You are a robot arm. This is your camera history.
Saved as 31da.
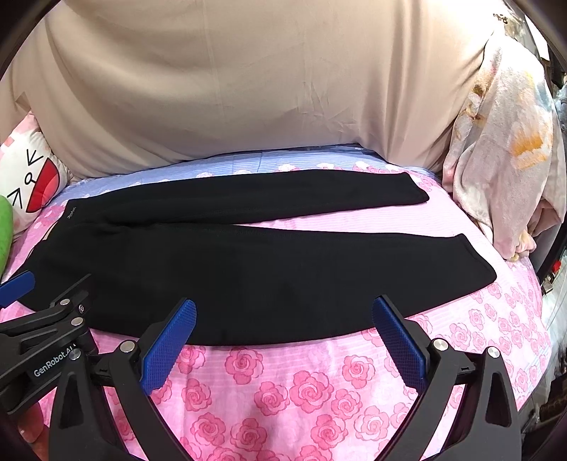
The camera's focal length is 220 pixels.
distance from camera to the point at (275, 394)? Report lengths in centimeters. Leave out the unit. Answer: 18
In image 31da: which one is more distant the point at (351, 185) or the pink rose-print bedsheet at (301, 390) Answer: point at (351, 185)
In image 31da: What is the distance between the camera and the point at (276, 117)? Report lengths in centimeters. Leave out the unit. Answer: 44
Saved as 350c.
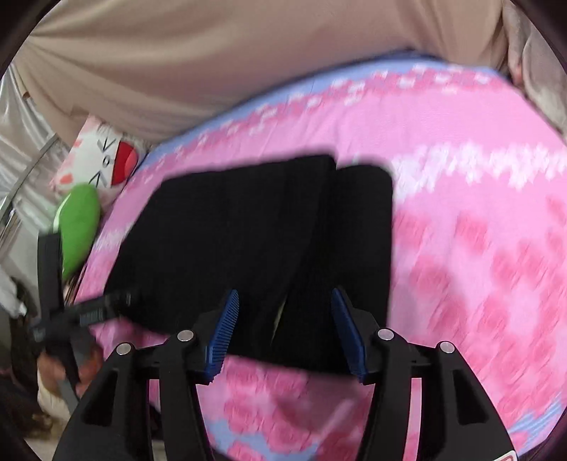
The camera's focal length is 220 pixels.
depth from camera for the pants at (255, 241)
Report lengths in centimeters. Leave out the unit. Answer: 17
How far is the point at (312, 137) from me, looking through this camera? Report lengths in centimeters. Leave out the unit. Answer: 28
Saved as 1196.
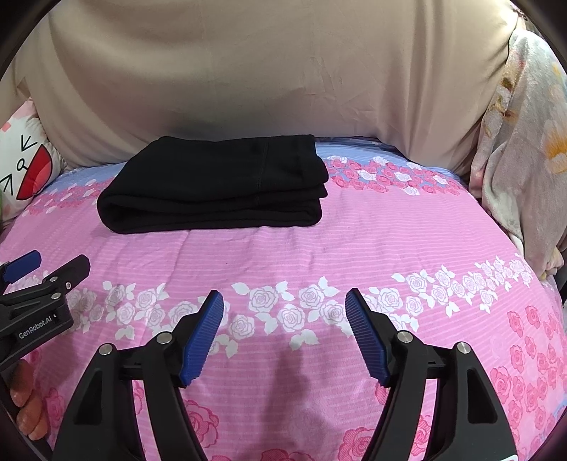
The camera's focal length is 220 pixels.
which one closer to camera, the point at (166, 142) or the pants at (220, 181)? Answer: pants at (220, 181)
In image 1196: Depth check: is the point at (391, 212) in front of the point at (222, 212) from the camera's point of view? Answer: No
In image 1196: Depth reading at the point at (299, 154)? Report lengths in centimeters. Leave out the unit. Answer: 28
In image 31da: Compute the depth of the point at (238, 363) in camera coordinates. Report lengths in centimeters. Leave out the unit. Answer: 21
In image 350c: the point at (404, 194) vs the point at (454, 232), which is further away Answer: point at (404, 194)
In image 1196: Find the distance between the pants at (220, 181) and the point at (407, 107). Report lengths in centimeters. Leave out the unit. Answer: 44
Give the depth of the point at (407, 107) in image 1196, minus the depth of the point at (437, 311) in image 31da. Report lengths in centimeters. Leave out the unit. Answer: 12
